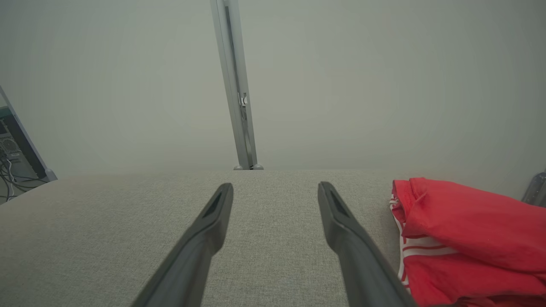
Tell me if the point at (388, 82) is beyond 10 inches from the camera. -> yes
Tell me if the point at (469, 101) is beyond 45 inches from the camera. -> no
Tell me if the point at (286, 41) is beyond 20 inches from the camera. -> yes
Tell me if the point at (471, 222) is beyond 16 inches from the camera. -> no
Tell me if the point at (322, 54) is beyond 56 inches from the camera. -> no
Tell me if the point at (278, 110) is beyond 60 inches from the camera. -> no
